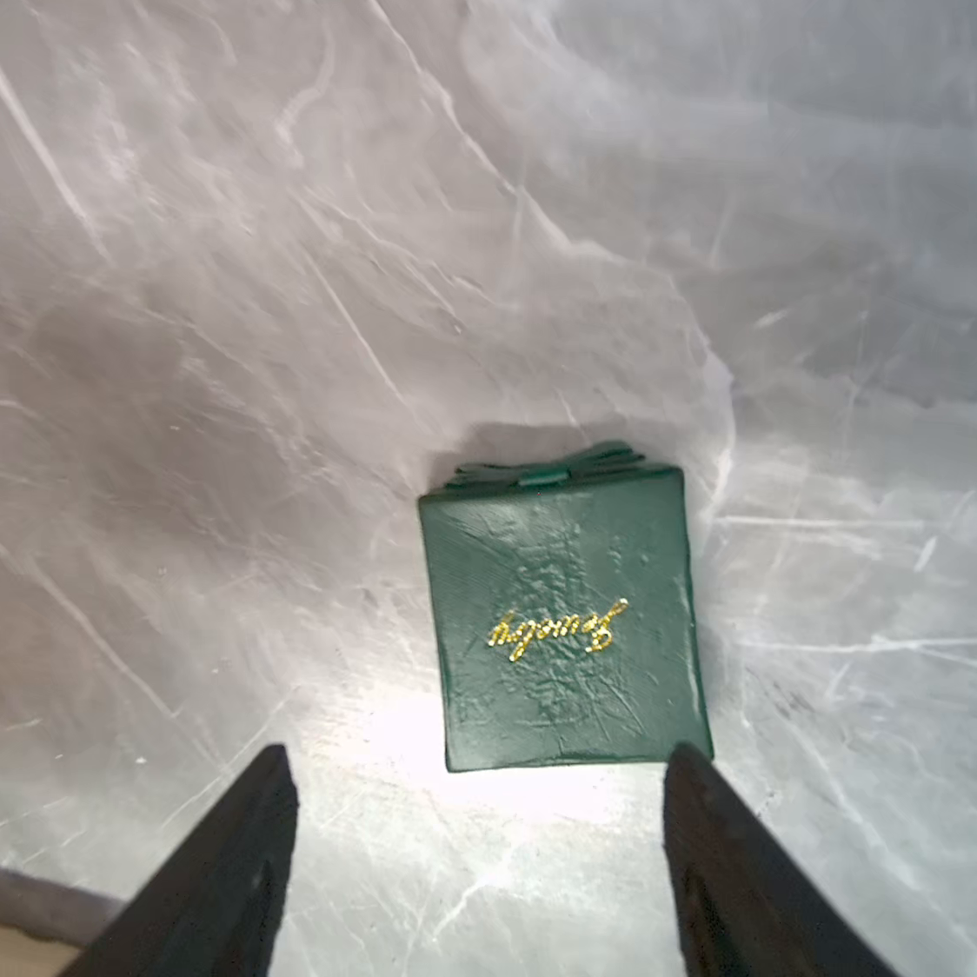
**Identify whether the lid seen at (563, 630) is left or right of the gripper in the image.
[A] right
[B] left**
[A]

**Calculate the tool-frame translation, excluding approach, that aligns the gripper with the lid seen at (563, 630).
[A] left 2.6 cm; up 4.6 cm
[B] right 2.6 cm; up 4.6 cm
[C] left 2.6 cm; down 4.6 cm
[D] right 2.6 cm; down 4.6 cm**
[D]

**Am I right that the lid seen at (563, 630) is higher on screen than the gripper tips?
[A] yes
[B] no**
[A]

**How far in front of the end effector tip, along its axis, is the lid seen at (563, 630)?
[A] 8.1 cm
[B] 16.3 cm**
[A]

